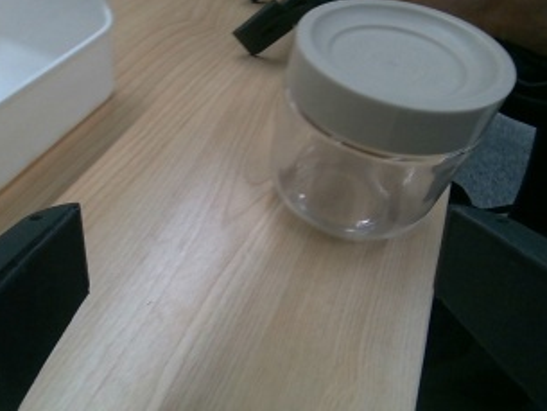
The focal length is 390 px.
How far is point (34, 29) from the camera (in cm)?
25.9
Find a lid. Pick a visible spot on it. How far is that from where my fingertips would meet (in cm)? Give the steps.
Where the fingertips would meet: at (261, 221), depth ≈ 11.4 cm
Lid: at (400, 74), depth ≈ 14.4 cm
Ahead = object depth - fingertip depth = 14.4 - 11.4 = 3.0 cm
Right of the fingertips ≈ 5.5 cm
Down from the fingertips ≈ -5.3 cm
Total distance = √(ahead² + right² + down²) = √(3.0² + 5.5² + (-5.3)²) = 8.2 cm
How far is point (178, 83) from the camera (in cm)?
27.0
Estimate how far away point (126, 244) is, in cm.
18.4
